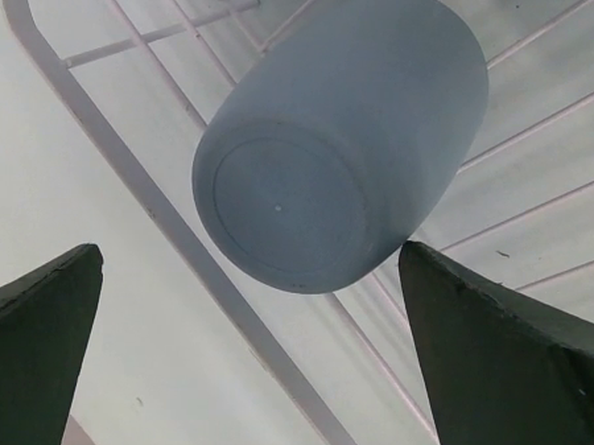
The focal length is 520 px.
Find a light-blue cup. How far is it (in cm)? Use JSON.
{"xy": [337, 144], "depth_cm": 11.6}
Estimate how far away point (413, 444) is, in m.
0.31
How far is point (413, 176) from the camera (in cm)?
12.9
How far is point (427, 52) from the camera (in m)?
0.16
